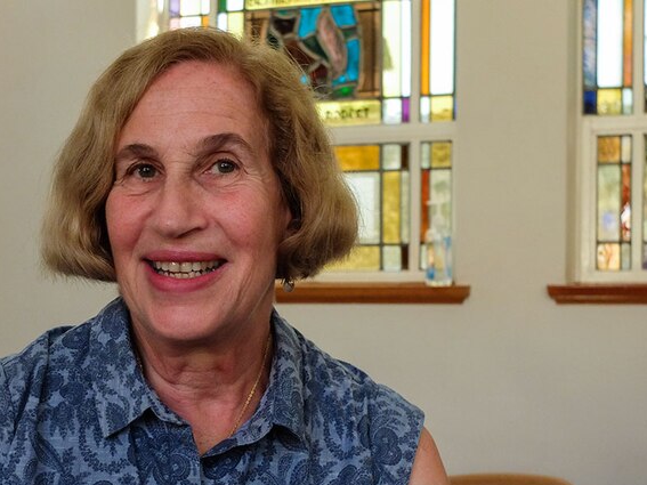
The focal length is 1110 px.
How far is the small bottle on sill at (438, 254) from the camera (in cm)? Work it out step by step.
Opposite edges: (438, 213), (438, 285)
Physical size ≈ 24.5 cm
Size in the image = 285 - 213 = 72 px
Distance from the camera = focal length × physical size / size in the image = 1110 × 24.5 / 72 = 377.7 cm
